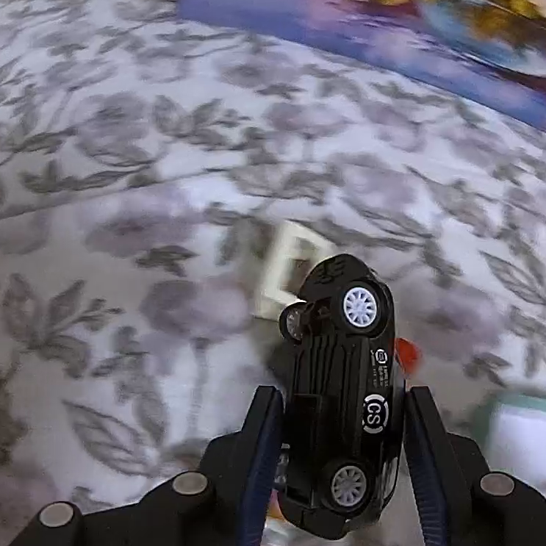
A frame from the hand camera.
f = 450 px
* **the black toy car at column 343, row 406 real width:** 28 mm
* **depth at the black toy car at column 343, row 406:** 100 mm
